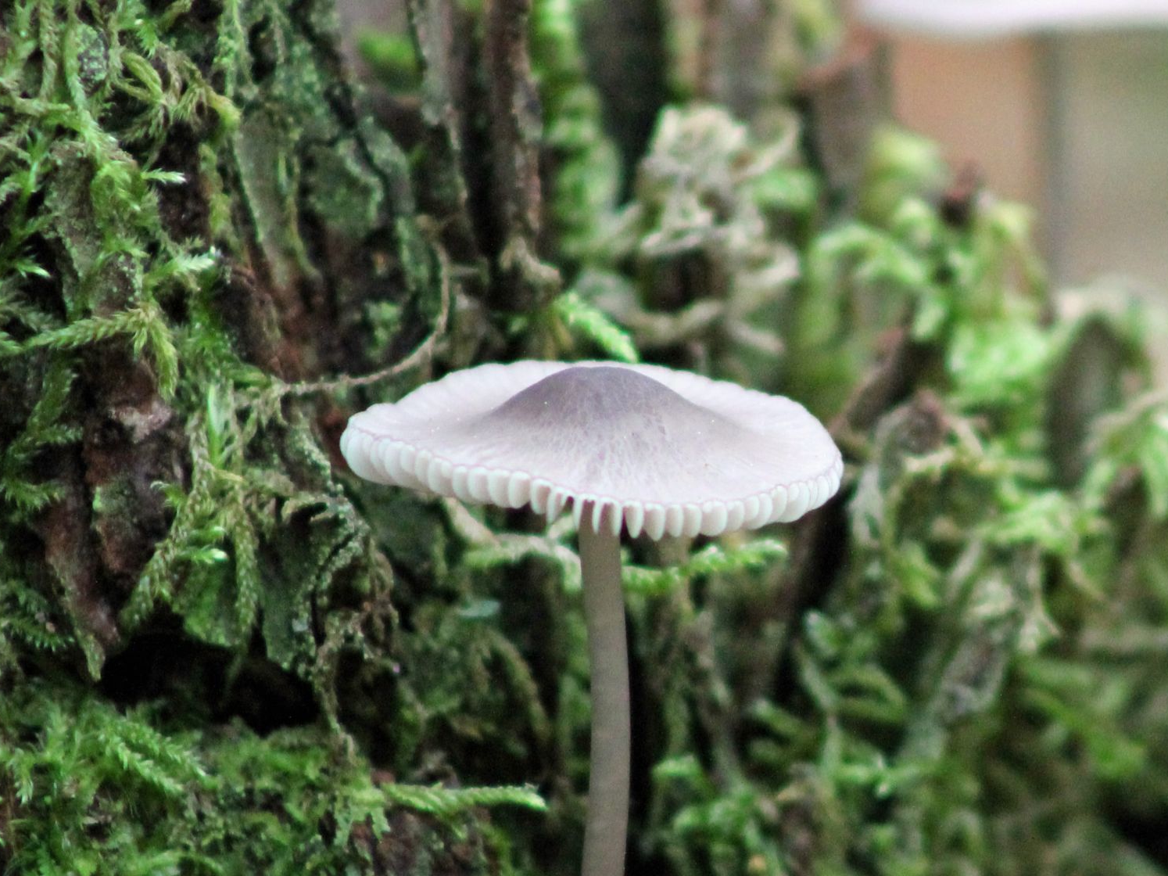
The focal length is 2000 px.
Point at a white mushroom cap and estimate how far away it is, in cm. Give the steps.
Position in the image: (603, 447)
Opposite edges: (346, 427), (843, 463)
Size in the image = sqrt((843 - 346)^2 + (463 - 427)^2) = 498 px
Physical size ≈ 2.5 cm
Depth = focal length * physical size / size in the image = 2000 * 2.5 / 498 = 10.0 cm
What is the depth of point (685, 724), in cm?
13.0
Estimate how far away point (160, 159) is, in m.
0.110
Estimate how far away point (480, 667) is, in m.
0.123
